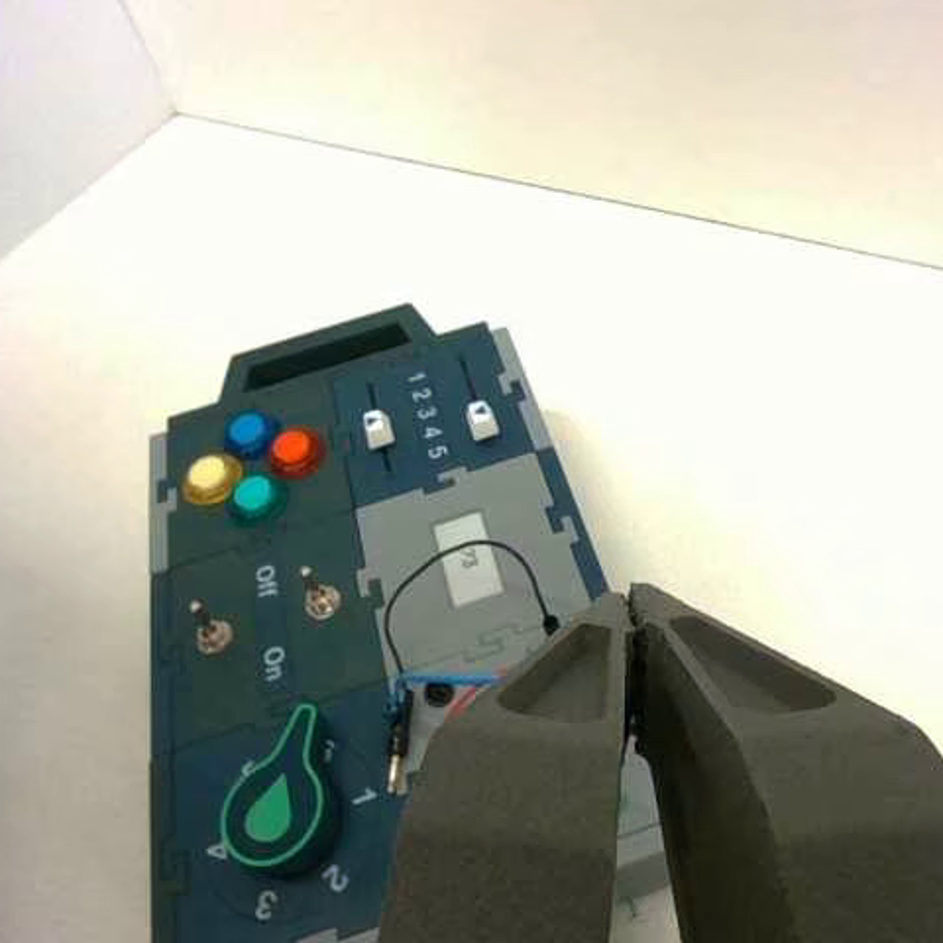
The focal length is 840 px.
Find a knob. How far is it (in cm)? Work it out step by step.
Pixel: (281, 816)
Endpoints: (226, 800), (329, 783)
Size in the image = √((329 − 226)² + (800 − 783)²) = 104 px
Real size ≈ 4.2 cm
Depth = focal length × real size / size in the image = 840 × 4.2 / 104 = 33.9 cm
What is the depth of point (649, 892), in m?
0.360
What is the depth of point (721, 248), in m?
0.650
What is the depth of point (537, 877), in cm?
6.9
